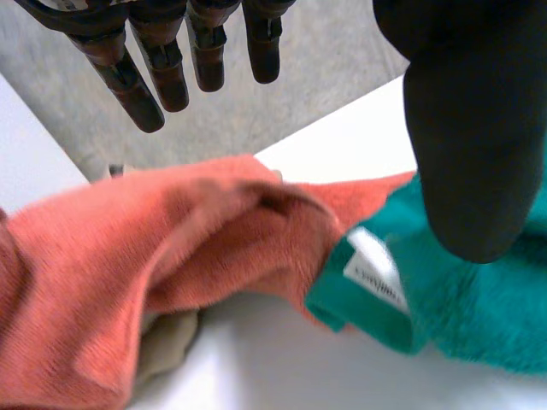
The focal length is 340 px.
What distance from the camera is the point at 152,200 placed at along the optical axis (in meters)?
0.185

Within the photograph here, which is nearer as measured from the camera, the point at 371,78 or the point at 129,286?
the point at 129,286

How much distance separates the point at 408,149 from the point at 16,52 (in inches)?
22.50

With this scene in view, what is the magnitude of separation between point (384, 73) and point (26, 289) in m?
0.606

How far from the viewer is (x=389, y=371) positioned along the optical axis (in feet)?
0.534

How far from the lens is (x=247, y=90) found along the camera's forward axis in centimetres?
56.9

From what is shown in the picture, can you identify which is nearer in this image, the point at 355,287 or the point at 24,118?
the point at 355,287

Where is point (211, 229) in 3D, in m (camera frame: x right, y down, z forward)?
(-0.033, 0.011, 0.179)

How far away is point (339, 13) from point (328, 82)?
0.109 m

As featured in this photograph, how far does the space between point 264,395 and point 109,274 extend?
106 millimetres

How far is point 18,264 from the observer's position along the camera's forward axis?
173 millimetres

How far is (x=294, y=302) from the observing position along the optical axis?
0.194 meters

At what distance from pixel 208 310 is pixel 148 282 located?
97 mm

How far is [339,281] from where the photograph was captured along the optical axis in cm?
17.3

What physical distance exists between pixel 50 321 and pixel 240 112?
469 millimetres

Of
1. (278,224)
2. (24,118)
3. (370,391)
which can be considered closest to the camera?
(370,391)

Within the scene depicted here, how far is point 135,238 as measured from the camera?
18.0 centimetres

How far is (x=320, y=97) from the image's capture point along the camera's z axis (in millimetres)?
595

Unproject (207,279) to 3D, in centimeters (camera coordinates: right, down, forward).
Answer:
(-4.0, 4.3, 20.0)

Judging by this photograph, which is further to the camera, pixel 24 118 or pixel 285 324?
pixel 24 118

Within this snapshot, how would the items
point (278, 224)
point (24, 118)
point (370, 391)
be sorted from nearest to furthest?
point (370, 391) < point (278, 224) < point (24, 118)

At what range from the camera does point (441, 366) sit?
156mm

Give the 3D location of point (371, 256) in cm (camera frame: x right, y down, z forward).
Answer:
(4.7, 2.4, 16.3)
